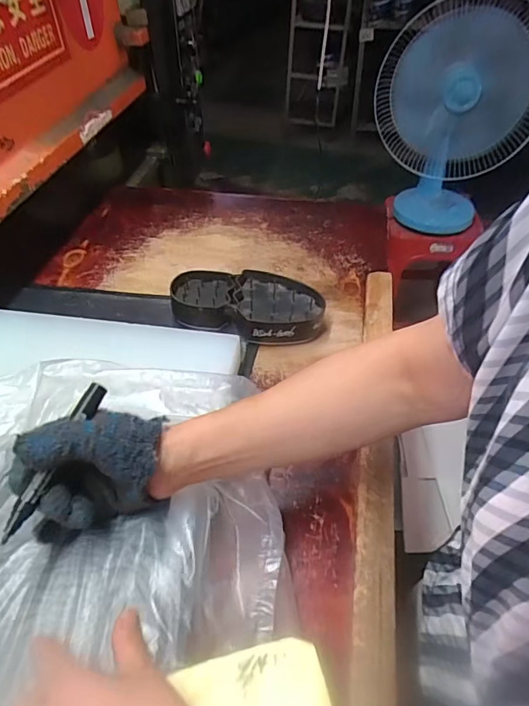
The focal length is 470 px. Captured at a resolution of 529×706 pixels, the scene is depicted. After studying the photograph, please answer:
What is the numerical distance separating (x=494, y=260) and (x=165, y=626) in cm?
31.4

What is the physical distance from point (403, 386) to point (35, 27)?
727 millimetres

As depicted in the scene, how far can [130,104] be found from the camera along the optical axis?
0.890 meters

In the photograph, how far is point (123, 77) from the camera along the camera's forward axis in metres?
0.910

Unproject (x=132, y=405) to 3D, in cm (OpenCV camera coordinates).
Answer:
(-12.4, 4.9, 43.8)

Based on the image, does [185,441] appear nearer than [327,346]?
Yes

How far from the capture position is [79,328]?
0.547 meters

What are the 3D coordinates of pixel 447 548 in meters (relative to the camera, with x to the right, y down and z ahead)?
(0.177, 0.189, 0.450)

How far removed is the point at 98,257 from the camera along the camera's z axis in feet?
2.429

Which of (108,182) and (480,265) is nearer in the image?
(480,265)

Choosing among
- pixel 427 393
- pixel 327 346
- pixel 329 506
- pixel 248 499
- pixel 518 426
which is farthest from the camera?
pixel 327 346

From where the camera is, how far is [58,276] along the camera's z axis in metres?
0.708

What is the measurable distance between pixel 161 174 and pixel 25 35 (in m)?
0.466

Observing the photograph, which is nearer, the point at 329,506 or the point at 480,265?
the point at 480,265

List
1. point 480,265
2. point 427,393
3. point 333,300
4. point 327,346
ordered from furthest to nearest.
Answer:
point 333,300 → point 327,346 → point 427,393 → point 480,265

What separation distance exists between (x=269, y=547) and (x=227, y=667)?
0.291ft

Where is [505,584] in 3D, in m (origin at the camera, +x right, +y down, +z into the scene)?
(0.115, 0.110, 0.222)

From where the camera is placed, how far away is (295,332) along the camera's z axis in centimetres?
57.1

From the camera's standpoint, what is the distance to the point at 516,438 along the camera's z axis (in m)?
0.223

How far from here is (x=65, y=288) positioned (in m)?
0.678

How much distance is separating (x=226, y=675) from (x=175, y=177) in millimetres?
1087

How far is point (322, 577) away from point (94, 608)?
0.601ft

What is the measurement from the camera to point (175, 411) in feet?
1.430
